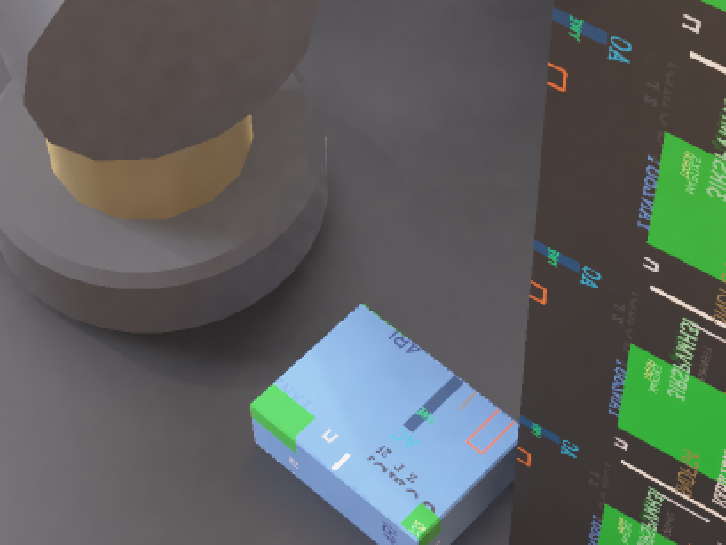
Which is farther away in this picture, pixel (577, 31) or pixel (157, 11)?
Pixel (157, 11)
does the box seen at (387, 437) sit further than 60 inches away from the lens
No
For pixel (105, 82) and pixel (698, 441), whose distance to the camera is larger?
Pixel (105, 82)
Say the depth of pixel (494, 453).
24.8 inches
please estimate depth for pixel (591, 423)
20.7 inches
Find the depth of pixel (702, 370).
18.8 inches
Straight-line distance, pixel (698, 441) to the box seen at (387, 437)?
6.1 inches
